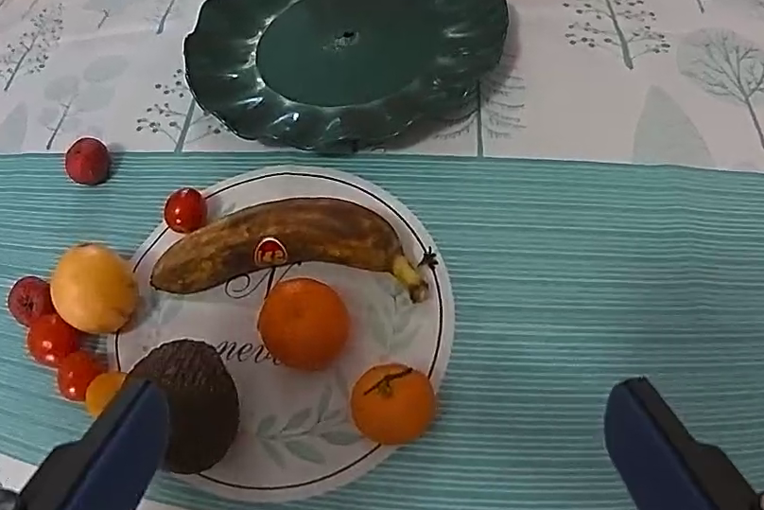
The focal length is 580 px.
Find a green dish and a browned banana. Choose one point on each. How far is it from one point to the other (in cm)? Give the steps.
Green dish: pixel (346, 39), depth ≈ 42.0 cm
Browned banana: pixel (292, 247), depth ≈ 31.1 cm
Gap across the image ≈ 15.2 cm
Depth gap = 42.0 − 31.1 = 10.9 cm
Total distance = √(gap across the image² + depth gap²) = √(15.2² + 10.9²) = 18.7 cm
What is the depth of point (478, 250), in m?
0.326
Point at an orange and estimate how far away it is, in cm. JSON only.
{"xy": [303, 323], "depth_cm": 27.7}
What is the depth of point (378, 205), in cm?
34.9
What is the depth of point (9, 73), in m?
0.469
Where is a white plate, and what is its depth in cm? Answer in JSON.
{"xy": [215, 480], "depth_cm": 27.0}
